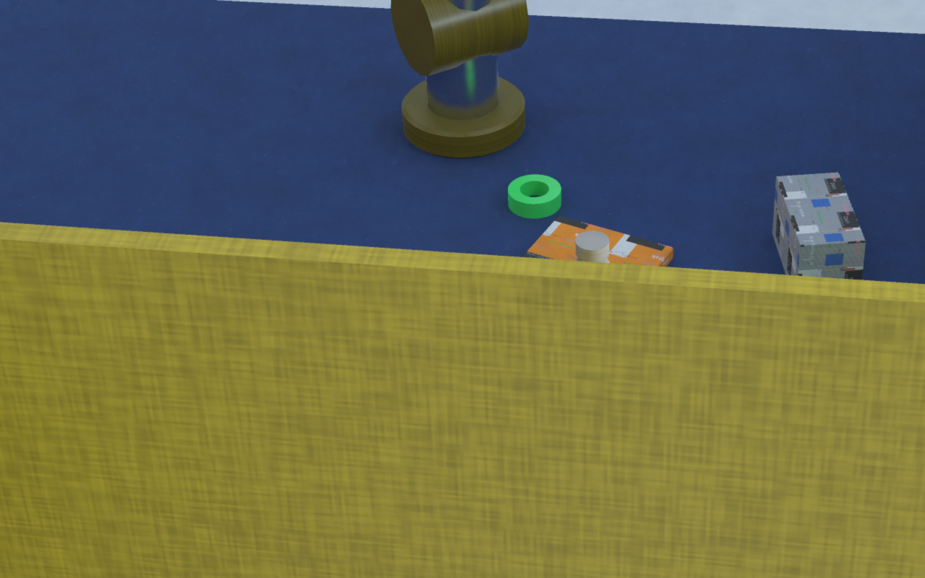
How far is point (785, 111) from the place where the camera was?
2.275 metres

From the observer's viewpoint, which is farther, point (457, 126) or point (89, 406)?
point (457, 126)

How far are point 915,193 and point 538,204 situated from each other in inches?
16.18

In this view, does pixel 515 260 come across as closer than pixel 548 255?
Yes

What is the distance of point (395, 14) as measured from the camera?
86.47 inches

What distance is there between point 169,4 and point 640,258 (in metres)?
0.834

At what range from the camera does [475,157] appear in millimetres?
2219

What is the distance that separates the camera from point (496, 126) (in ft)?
7.244

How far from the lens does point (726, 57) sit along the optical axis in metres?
2.380

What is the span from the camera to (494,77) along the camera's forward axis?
7.269ft

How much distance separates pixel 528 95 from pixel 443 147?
16.8 cm

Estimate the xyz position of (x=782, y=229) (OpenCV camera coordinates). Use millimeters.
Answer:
(329, -61, 2021)

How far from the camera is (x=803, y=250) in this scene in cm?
193.8

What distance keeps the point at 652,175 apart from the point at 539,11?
1710 millimetres

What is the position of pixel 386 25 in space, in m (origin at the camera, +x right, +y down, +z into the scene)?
(-0.096, -0.332, 2.476)

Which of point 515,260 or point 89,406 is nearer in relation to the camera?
point 515,260

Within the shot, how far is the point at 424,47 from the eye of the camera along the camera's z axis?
2.152m

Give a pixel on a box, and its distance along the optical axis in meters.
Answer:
(817, 227), 1.956 meters
